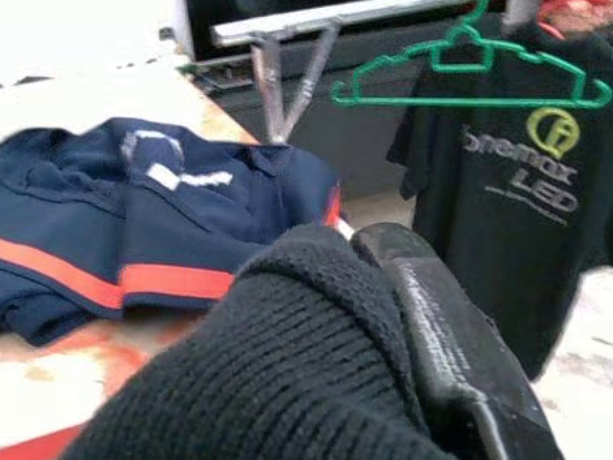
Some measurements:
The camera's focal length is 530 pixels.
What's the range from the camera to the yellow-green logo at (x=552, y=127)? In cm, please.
74.3
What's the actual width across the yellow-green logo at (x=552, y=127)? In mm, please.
71
